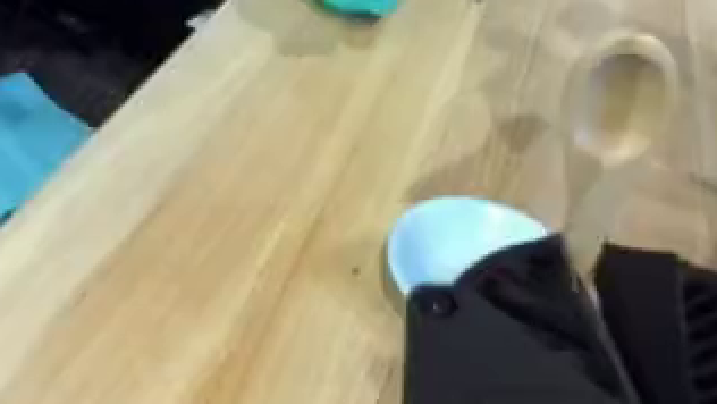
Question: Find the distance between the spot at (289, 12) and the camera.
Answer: approximately 46.0 centimeters

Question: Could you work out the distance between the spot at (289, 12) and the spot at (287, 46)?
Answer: approximately 3.7 centimeters

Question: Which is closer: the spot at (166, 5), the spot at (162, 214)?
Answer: the spot at (162, 214)

